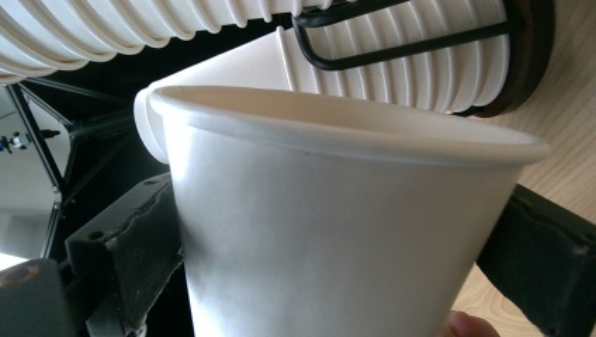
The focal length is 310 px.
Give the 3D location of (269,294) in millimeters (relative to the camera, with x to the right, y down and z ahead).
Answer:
(-5, 24, 58)

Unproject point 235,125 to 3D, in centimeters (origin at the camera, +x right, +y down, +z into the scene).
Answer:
(-0.9, -0.6, 4.5)

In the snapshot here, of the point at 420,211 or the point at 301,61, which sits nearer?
the point at 420,211

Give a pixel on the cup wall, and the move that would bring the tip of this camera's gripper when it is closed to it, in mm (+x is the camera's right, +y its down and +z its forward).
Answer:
(338, 232), offset (-2, 4, -63)

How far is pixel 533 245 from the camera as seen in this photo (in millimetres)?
67

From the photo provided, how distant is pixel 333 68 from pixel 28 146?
5.863 ft

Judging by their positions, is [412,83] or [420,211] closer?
[420,211]

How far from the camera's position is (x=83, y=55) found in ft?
0.447

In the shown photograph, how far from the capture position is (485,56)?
0.173 m

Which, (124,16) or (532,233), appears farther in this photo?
(124,16)

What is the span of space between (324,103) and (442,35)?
0.086m

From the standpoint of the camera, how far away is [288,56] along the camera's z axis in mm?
178

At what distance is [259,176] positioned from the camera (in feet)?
0.156

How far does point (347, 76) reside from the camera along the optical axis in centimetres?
17.5

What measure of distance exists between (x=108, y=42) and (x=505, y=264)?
6.42 inches

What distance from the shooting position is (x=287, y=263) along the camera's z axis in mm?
54

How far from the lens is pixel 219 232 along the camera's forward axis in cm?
5.7

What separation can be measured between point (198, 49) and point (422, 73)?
144.4cm
